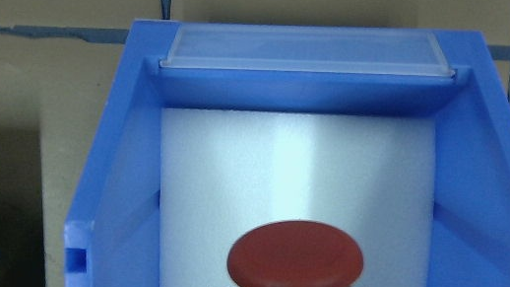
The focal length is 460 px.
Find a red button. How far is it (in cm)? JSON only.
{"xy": [295, 263], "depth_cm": 13.6}
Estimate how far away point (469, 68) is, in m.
0.239
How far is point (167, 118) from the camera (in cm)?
28.6
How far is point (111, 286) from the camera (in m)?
0.212
